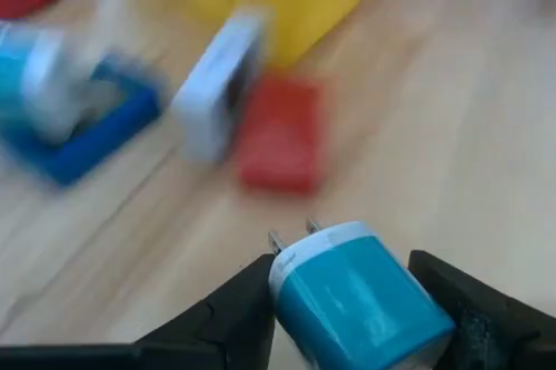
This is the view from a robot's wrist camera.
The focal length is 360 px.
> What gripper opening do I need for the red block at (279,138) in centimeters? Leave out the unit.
3.5
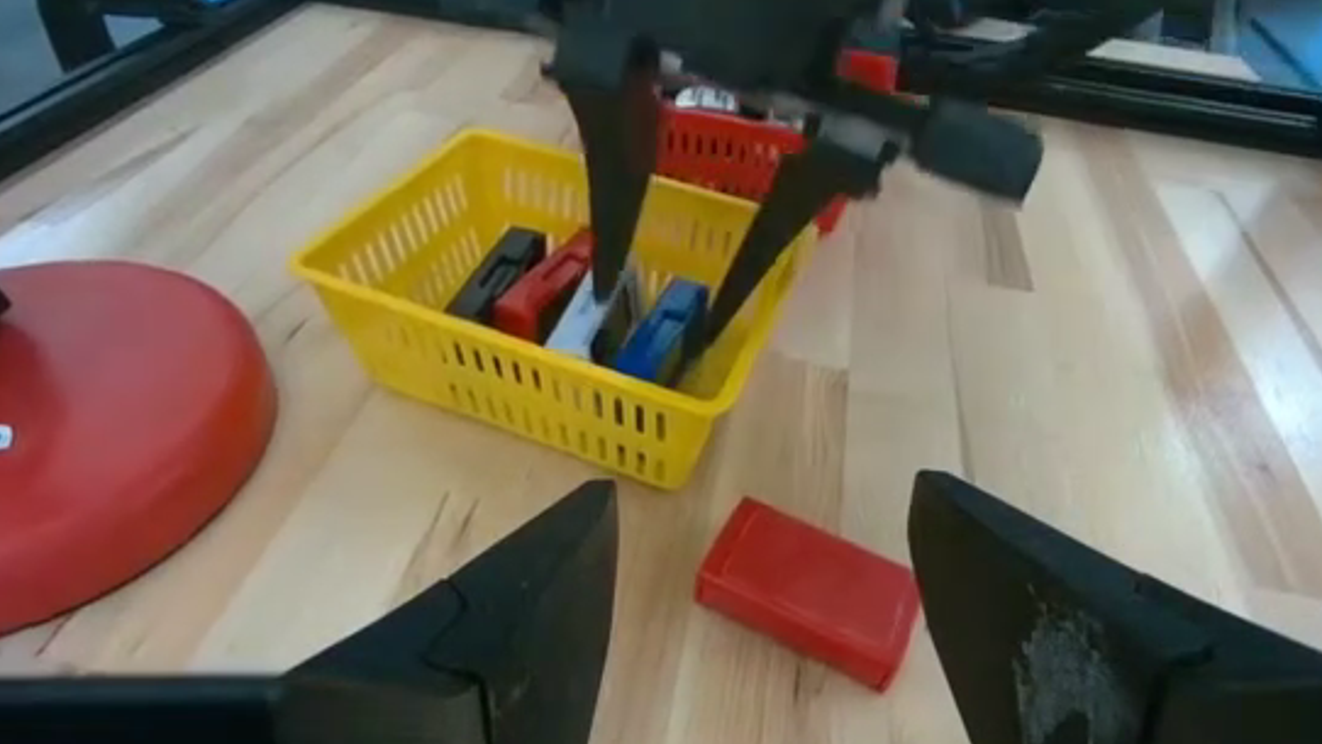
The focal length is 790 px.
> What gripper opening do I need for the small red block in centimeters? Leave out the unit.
3.6
